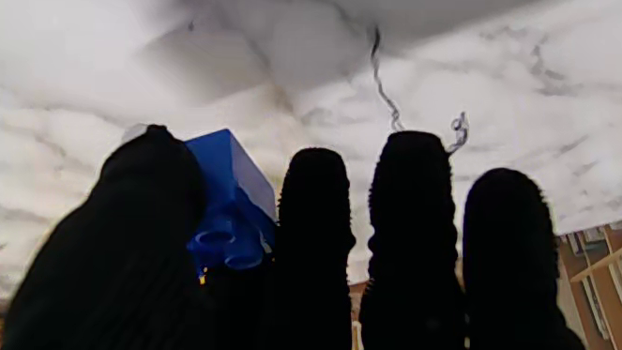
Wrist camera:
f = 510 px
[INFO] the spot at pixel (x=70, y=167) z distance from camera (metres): 0.181
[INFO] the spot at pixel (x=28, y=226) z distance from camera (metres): 0.223
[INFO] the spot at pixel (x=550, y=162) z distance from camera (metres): 0.254
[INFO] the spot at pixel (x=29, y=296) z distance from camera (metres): 0.065
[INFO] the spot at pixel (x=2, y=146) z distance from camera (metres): 0.160
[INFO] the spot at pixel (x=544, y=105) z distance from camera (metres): 0.197
